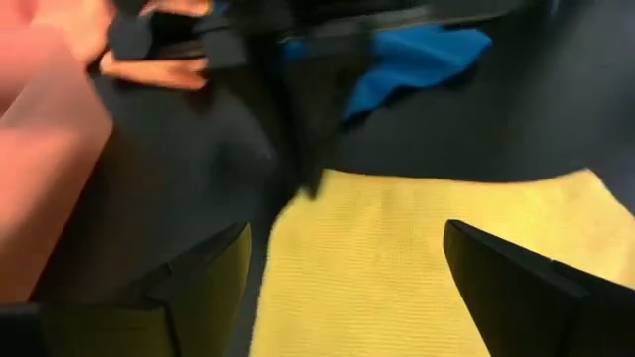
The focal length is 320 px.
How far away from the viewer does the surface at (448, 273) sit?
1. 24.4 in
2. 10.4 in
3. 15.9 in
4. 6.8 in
4

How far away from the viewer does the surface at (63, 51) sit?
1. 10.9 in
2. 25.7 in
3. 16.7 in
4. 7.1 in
4

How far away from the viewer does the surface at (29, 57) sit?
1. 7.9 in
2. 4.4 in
1

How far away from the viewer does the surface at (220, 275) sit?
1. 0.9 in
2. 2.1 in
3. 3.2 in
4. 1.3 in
3

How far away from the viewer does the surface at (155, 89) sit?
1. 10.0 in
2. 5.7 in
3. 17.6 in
1

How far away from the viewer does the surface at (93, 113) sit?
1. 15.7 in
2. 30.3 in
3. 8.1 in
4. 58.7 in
3

